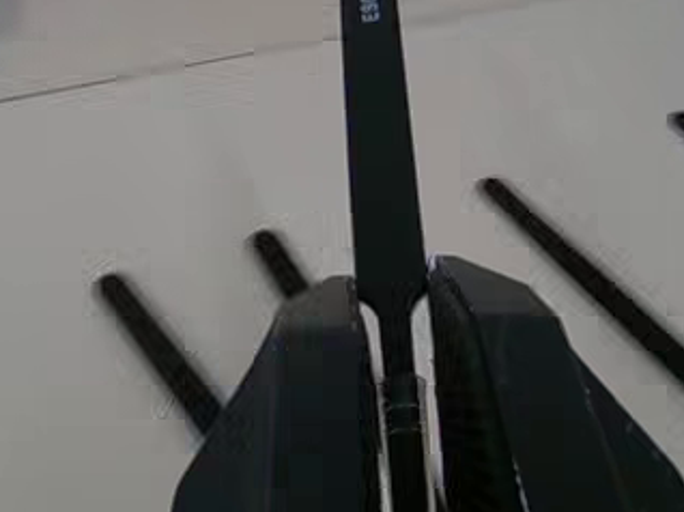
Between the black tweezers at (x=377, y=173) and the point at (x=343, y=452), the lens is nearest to the point at (x=343, y=452).
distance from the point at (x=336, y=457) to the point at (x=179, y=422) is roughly 12.2 cm
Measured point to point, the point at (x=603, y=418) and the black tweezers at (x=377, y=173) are 5.0 cm apart.
